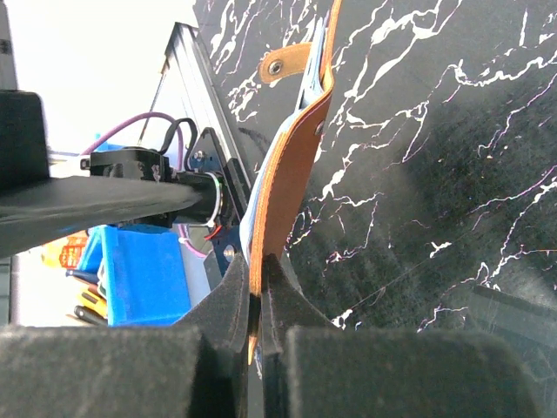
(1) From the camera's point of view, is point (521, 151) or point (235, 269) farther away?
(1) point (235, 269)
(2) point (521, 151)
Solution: (2) point (521, 151)
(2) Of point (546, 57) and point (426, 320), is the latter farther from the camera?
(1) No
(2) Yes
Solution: (2) Yes
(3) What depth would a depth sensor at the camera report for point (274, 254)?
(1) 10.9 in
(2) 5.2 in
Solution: (2) 5.2 in
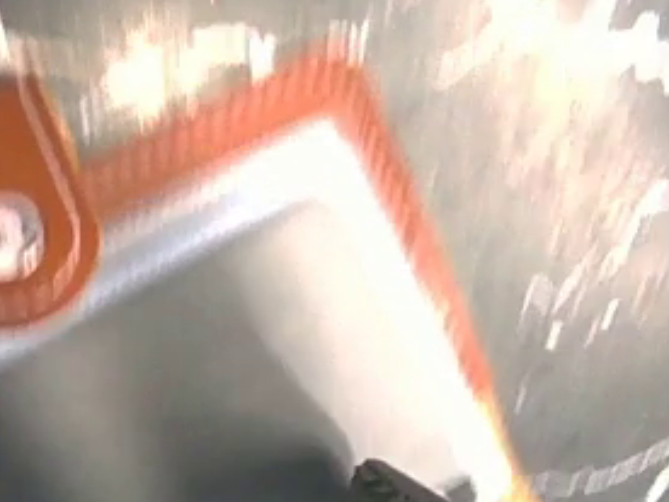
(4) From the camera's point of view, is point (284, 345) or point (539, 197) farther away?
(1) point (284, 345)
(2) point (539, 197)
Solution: (2) point (539, 197)
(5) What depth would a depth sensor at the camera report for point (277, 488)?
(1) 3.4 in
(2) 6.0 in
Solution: (2) 6.0 in
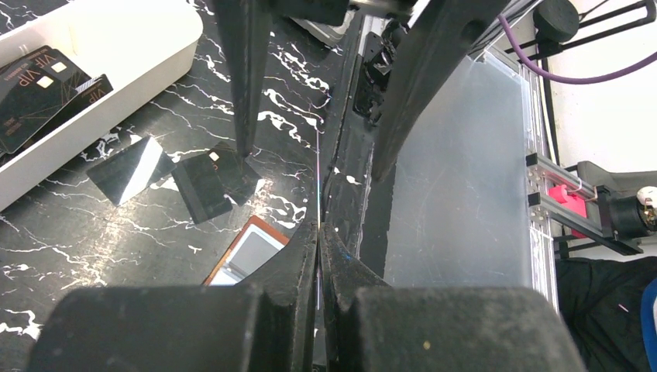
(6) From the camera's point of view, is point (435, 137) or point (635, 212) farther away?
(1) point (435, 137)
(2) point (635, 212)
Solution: (2) point (635, 212)
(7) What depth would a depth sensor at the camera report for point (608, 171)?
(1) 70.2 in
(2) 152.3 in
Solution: (1) 70.2 in
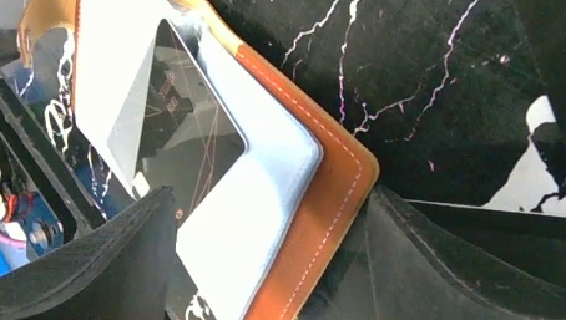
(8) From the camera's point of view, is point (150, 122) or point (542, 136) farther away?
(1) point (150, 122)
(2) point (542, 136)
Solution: (1) point (150, 122)
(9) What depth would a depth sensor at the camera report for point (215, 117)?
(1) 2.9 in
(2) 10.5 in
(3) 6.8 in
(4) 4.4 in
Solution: (3) 6.8 in
